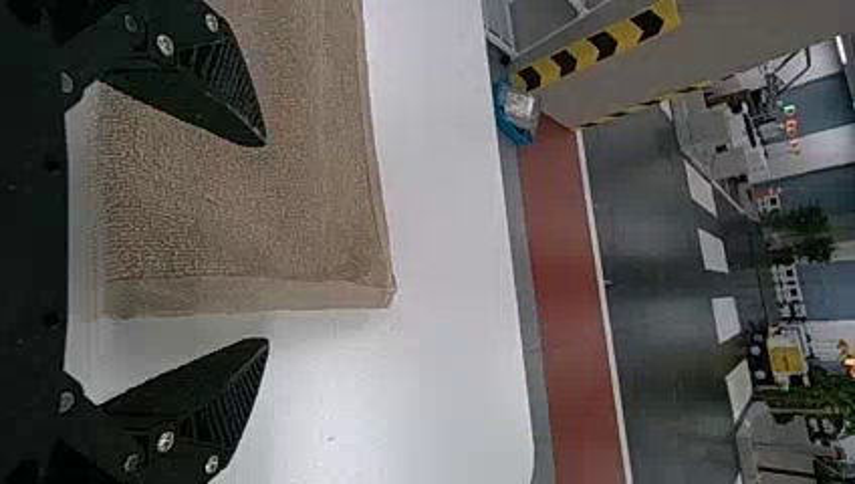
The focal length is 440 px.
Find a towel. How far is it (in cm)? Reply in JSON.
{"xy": [251, 202], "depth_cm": 23.0}
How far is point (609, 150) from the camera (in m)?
3.48
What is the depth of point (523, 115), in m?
2.09
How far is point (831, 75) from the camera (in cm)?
1011.3
